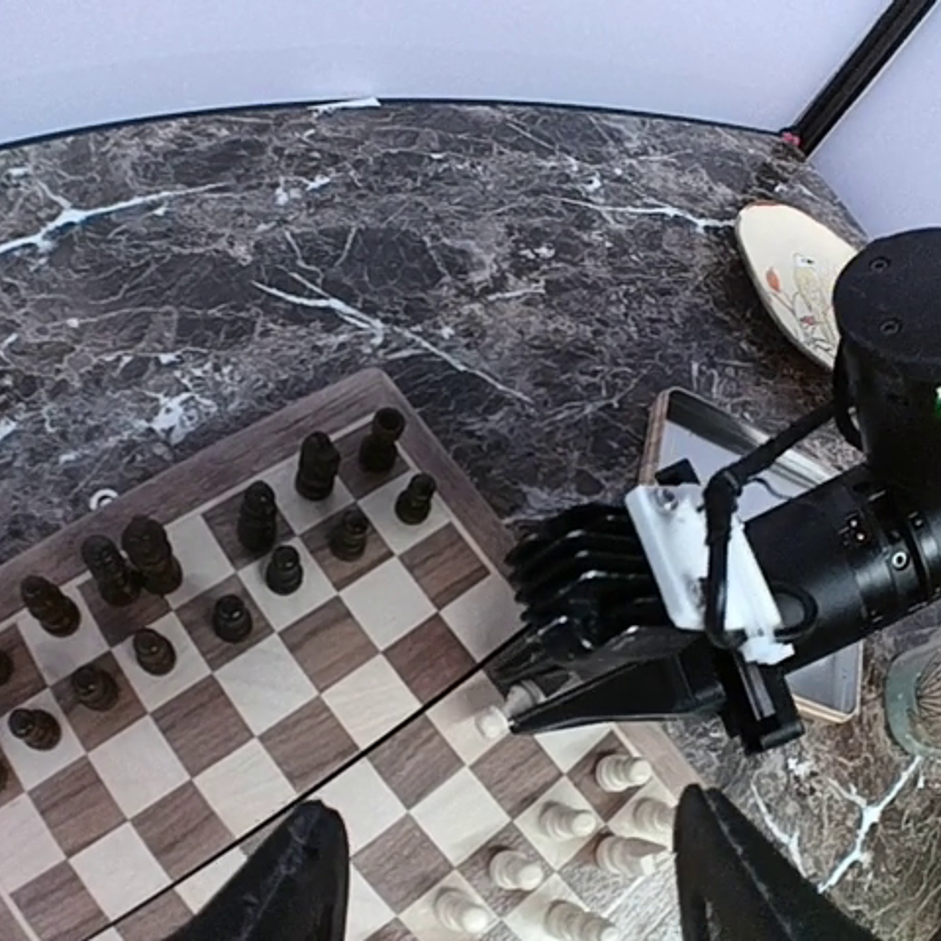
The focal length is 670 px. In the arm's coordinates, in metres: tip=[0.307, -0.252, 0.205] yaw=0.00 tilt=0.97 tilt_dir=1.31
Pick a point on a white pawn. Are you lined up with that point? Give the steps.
White pawn: at (459, 912)
Spot straight below the gripper: (352, 815)
Gap right in the image: about 0.038 m
Gap up in the image: about -0.038 m
Image right, in the arm's axes = (cos(yaw), sin(yaw)) = (cos(0.00), sin(0.00)) = (1.000, 0.000)
Image up, in the arm's axes = (-sin(yaw), cos(yaw)) = (0.000, 1.000)
Move = gap right * image right + gap up * image up = 0.038 * (1.000, 0.000) + (-0.038) * (0.000, 1.000) = (0.038, -0.038) m
Goal = tip + move = (0.307, -0.252) + (0.038, -0.038) = (0.345, -0.290) m
Distance to move = sqrt(0.038^2 + (-0.038)^2) = 0.054 m
Lined up (within 0.02 m)? 0.054 >= 0.02, so no
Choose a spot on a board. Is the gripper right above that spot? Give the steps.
Board: at (114, 832)
Spot straight below the gripper: (352, 815)
Gap right in the image: about -0.094 m
Gap up in the image: about -0.017 m
Image right, in the arm's axes = (cos(yaw), sin(yaw)) = (cos(0.00), sin(0.00)) = (1.000, 0.000)
Image up, in the arm's axes = (-sin(yaw), cos(yaw)) = (0.000, 1.000)
Move = gap right * image right + gap up * image up = -0.094 * (1.000, 0.000) + (-0.017) * (0.000, 1.000) = (-0.094, -0.017) m
Goal = tip + move = (0.307, -0.252) + (-0.094, -0.017) = (0.213, -0.269) m
Distance to move = sqrt((-0.094)^2 + (-0.017)^2) = 0.096 m
Lined up (within 0.02 m)? 0.096 >= 0.02, so no
